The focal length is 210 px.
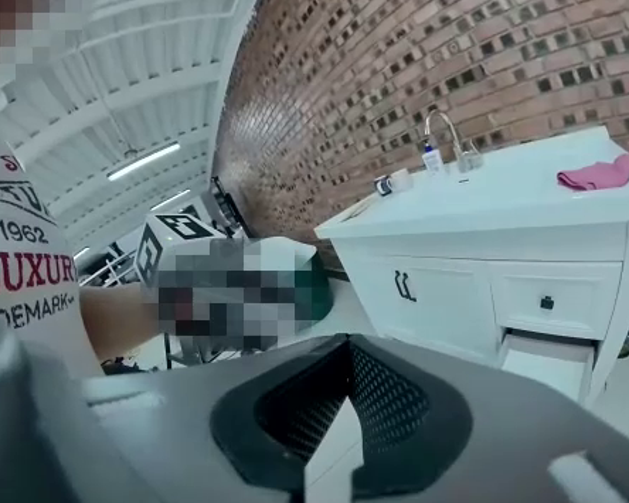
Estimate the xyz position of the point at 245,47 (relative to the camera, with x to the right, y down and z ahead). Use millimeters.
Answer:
(-751, -1899, 1531)

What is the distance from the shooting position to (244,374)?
0.067 m

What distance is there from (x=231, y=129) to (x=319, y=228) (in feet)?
8.921

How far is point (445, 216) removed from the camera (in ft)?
1.343

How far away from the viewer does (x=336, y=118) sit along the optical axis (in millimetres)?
1194

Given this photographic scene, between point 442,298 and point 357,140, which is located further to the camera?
point 357,140

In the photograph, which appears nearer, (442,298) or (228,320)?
(228,320)

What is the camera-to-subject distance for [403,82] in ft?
2.467

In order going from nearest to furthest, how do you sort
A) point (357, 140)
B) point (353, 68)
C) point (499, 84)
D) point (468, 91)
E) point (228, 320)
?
point (228, 320)
point (499, 84)
point (468, 91)
point (353, 68)
point (357, 140)

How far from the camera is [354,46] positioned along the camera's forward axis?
81.0cm

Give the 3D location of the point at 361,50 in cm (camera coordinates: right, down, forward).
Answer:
(19.6, -101.6, 79.8)

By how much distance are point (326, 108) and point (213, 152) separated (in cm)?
391.4

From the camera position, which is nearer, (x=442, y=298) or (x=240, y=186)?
(x=442, y=298)

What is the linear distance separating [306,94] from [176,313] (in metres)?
1.574

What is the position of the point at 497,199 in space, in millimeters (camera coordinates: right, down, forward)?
(397, -111, 352)

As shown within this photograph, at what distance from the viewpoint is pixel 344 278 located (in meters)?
2.153

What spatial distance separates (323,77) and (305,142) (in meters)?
0.546

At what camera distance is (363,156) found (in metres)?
1.198

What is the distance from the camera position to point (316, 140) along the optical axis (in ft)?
4.798

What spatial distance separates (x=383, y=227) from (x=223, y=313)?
20.18 inches

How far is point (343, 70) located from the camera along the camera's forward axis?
95.1 cm

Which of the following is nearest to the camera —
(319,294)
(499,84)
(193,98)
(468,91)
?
(499,84)

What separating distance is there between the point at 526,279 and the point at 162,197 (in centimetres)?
611.9
